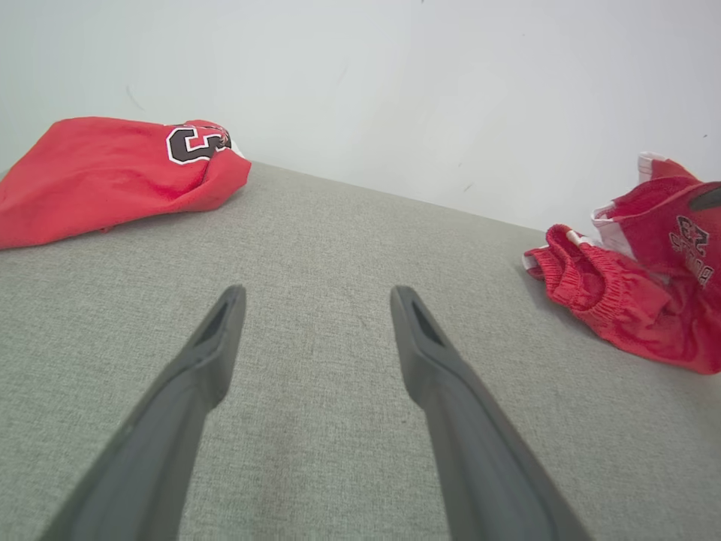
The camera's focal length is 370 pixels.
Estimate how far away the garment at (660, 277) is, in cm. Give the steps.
Actual size ≈ 13.8 cm
Opposite edges: (634, 352), (695, 178)
Size in the image = √((695 - 634)² + (352 - 178)²) = 184 px
Distance = focal length × actual size / size in the image = 370 × 13.8 / 184 = 27.8 cm
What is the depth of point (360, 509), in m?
0.168
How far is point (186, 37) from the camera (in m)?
0.510
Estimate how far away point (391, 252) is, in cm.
32.4
